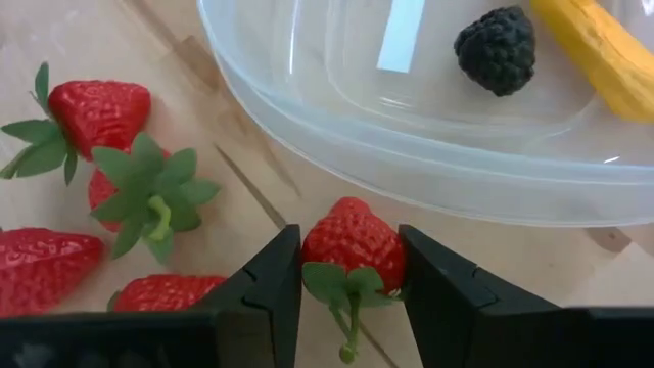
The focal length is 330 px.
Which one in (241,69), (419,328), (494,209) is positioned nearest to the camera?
(419,328)

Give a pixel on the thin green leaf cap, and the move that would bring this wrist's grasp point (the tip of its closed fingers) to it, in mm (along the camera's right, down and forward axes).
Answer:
(342, 284), offset (-6, 8, -21)

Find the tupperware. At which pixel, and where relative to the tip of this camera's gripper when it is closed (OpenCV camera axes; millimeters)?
[429, 122], offset (27, -41, 11)

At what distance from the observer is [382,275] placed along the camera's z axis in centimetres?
8.8

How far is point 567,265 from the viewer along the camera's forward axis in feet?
0.35

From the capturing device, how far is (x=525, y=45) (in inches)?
3.93

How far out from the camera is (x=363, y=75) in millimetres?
127

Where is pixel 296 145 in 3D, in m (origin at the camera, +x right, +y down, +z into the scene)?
(-0.011, -0.014, 0.126)

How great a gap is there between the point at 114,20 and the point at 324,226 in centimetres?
14.4

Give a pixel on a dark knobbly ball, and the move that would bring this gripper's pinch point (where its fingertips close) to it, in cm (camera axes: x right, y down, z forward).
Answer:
[495, 46], offset (4.1, -6.0, -0.9)

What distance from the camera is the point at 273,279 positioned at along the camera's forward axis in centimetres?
6.8

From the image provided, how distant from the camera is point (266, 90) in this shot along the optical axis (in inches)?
5.19

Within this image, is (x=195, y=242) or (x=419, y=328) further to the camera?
(x=195, y=242)

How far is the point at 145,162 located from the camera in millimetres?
105

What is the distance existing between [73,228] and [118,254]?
0.05m

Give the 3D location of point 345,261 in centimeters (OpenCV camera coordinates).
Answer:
(0.5, 2.0, 8.8)

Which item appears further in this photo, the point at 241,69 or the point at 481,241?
the point at 241,69

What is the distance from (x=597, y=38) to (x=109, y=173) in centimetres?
15.5

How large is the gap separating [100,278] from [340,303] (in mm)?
98

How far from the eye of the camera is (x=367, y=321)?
0.366ft
